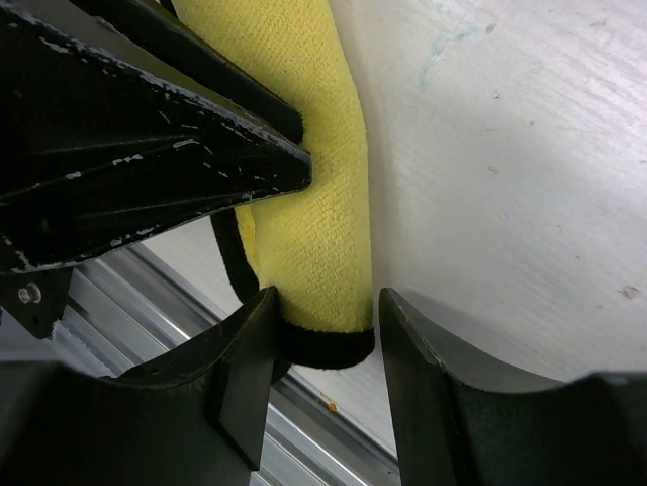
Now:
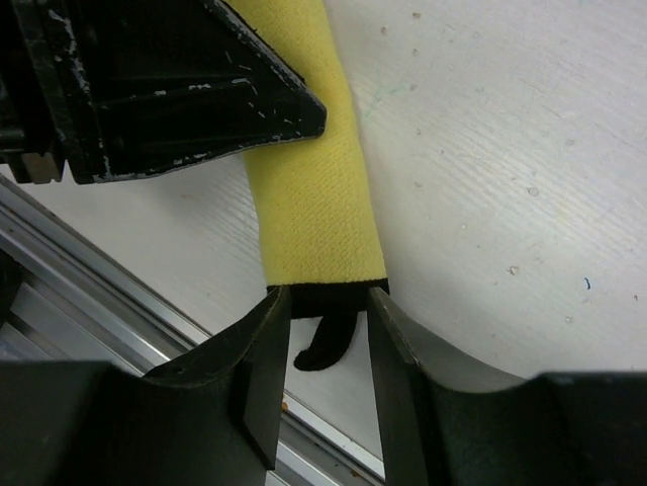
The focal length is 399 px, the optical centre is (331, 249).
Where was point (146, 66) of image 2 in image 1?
moved
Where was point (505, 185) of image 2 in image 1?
[628, 172]
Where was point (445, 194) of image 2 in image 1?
[531, 184]
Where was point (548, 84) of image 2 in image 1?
out of view
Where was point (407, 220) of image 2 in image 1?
[476, 217]
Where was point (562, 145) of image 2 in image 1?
out of view
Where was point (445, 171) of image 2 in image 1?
[533, 152]
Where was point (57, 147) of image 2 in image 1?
moved
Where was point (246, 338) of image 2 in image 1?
on the gripper
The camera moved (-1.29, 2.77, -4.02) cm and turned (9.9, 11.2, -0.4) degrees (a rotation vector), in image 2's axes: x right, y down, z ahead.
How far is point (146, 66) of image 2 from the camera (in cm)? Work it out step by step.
Match in image 1: it moved, so can't triangulate
Depth by eye ≈ 11.3 cm
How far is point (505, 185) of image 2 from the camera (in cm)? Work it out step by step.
Match in image 1: (628, 172)
Lens distortion: small
Corrected for the turn = (628, 172) rotated by (-9.9, -11.2, 0.4) degrees = (518, 248)
Shift in y = 248 − 185 = 63 px
Pixels from centre = 248 − 249 = -1 px
Depth = (focal length × move down − pixels from centre × move ahead) ÷ shift = (399 × 2.77 − (-1) × (-4.02)) ÷ 63 = (1105.23 − 4.02) ÷ 63 = 1101.21 ÷ 63 = 17.5 cm
